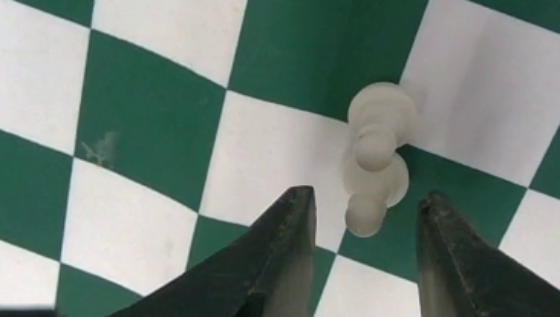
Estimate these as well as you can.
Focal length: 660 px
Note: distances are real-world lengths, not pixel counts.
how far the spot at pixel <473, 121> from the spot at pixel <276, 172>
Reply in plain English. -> Roughly 5 cm.
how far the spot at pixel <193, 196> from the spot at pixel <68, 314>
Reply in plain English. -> Roughly 6 cm.
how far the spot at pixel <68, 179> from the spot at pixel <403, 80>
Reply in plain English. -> Roughly 10 cm.
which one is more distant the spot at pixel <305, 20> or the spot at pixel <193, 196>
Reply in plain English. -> The spot at pixel <193, 196> is deeper.
